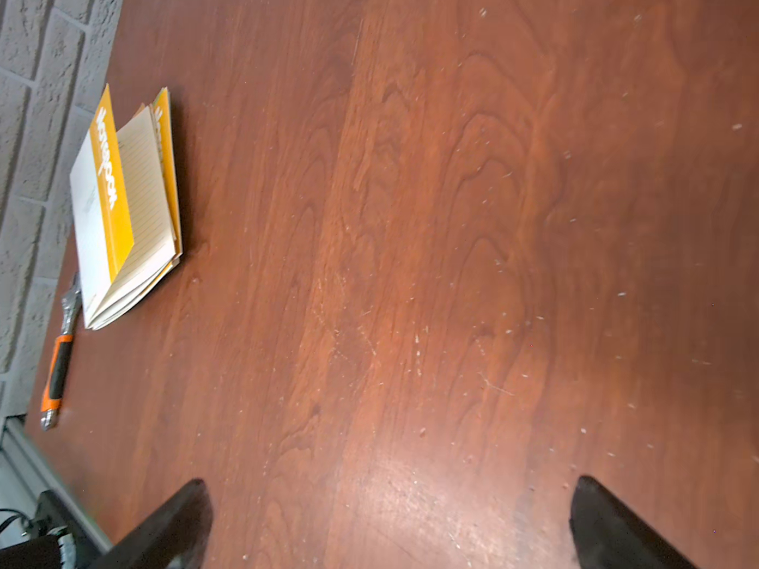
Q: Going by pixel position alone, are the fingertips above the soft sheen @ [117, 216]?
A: No.
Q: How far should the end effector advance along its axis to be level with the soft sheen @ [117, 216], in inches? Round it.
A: It's 11 inches.
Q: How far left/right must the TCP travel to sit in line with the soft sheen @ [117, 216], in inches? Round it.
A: Best guess: 11 inches to the left.
